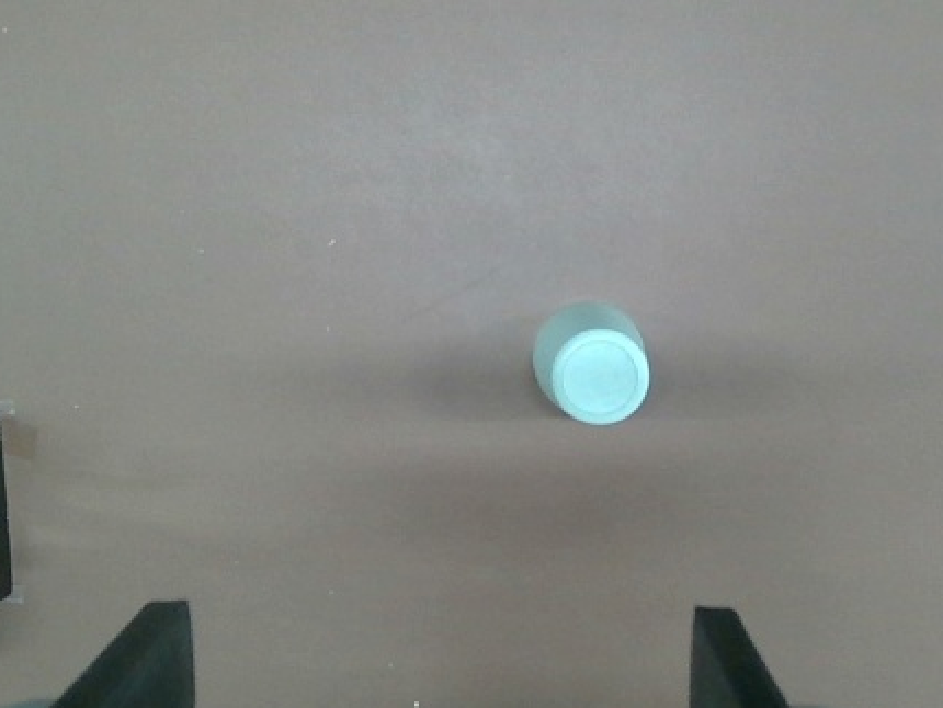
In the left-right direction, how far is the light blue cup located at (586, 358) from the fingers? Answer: 5.9 centimeters right
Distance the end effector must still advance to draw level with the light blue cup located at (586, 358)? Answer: approx. 32.5 centimeters
